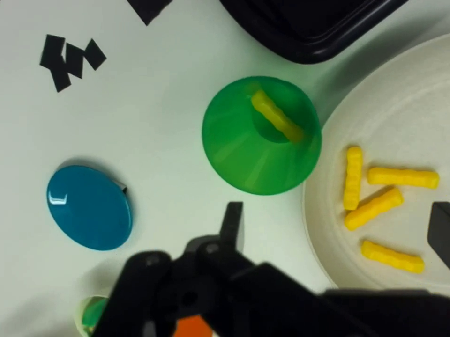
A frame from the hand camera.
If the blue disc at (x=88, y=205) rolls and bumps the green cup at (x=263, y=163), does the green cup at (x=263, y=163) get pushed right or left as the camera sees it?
Right

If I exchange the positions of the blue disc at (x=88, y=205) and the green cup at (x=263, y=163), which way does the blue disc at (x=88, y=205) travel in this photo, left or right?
Right

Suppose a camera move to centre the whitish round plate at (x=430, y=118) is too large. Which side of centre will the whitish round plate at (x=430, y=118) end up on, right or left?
Left

